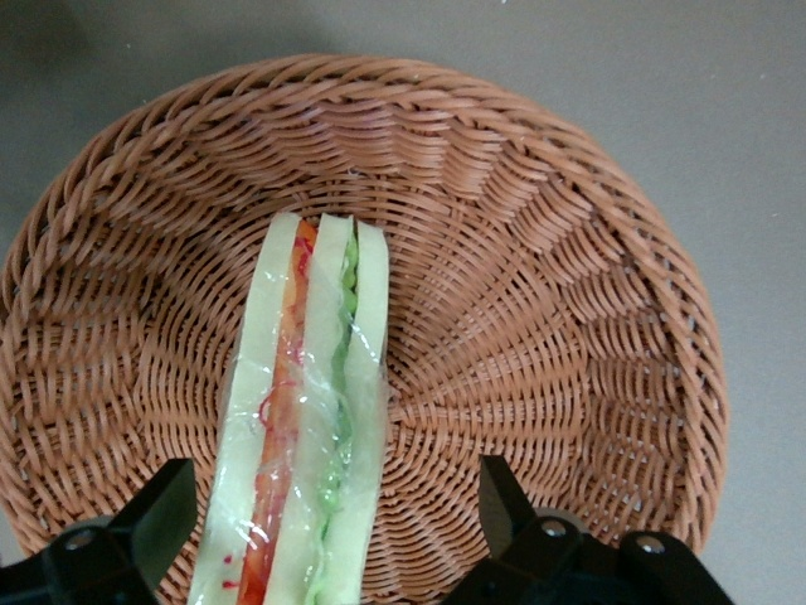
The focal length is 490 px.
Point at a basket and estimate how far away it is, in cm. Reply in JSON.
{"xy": [540, 291], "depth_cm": 21.7}
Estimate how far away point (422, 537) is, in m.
0.245
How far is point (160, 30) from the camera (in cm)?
21.6
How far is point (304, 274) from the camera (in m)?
0.175
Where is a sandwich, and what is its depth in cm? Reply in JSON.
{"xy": [309, 417], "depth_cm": 15.2}
